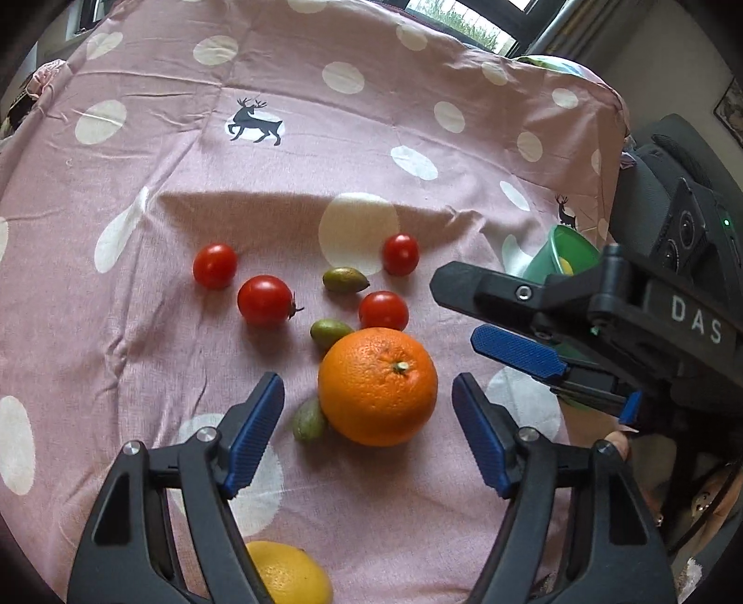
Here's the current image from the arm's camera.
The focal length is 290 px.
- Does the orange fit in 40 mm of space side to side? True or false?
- false
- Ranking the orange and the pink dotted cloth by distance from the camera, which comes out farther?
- the pink dotted cloth
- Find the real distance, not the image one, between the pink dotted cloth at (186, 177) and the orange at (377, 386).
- ~202 mm
